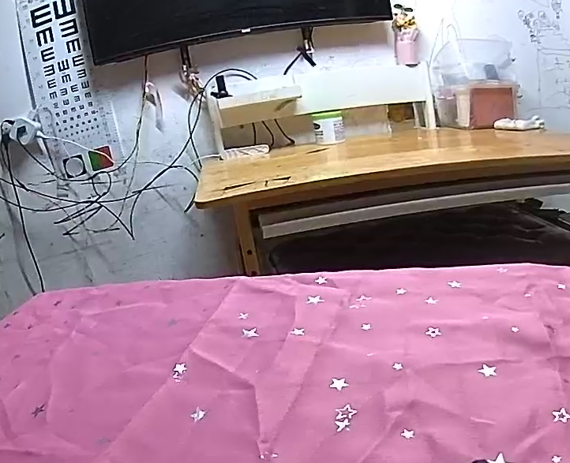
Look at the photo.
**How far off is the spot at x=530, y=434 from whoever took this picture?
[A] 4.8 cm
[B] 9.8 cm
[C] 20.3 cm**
[C] 20.3 cm

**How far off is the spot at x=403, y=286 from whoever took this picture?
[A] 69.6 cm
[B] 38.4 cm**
[B] 38.4 cm

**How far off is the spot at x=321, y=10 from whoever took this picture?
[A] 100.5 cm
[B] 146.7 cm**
[B] 146.7 cm

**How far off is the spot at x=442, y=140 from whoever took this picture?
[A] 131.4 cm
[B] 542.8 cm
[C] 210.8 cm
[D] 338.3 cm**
[A] 131.4 cm

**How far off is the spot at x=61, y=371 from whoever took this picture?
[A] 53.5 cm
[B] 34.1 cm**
[B] 34.1 cm

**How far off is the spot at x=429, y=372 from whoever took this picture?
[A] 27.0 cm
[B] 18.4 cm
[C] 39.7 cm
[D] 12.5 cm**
[A] 27.0 cm

